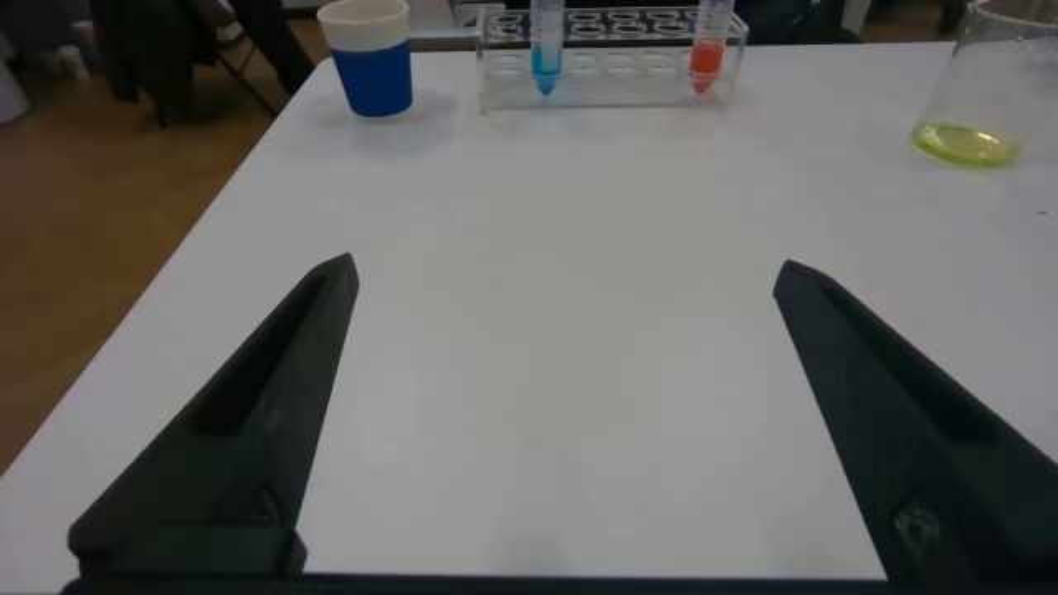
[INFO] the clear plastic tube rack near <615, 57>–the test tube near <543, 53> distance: 79 mm
